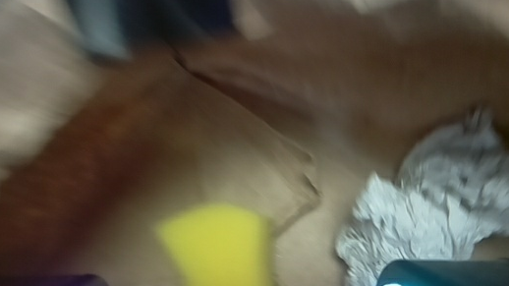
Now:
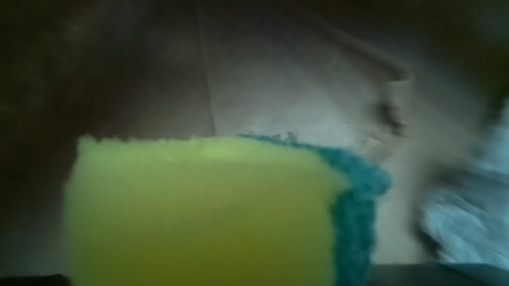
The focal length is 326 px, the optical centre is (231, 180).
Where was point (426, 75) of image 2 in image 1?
[343, 151]
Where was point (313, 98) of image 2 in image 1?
[268, 171]
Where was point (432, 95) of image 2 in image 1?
[347, 165]
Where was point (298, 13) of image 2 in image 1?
[258, 114]
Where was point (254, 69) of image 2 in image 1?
[230, 152]
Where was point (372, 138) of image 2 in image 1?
[306, 195]
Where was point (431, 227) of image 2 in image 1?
[341, 253]
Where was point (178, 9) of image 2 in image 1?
[182, 114]
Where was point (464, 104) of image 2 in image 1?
[370, 170]
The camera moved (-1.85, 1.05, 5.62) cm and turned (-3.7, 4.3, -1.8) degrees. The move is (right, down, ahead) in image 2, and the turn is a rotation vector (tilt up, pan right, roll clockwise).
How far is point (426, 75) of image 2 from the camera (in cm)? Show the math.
In image 1: (343, 151)
Lens distortion: too large to triangulate
Depth ≈ 9.6 cm
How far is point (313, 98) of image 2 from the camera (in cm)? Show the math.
In image 1: (268, 171)
Lens distortion: small
Corrected for the turn = (268, 171) rotated by (3.7, -4.3, 1.8) degrees = (244, 151)
Shift in x = 244 - 313 = -69 px
Pixels from centre = 244 - 231 = 13 px
Depth = (focal length × move right - pixels from centre × move ahead) / shift = (326 × (-1.85) - 13 × 5.62) / (-69) = (-603.1 - 73.06) / (-69) = -676.16 / (-69) = 9.8 cm
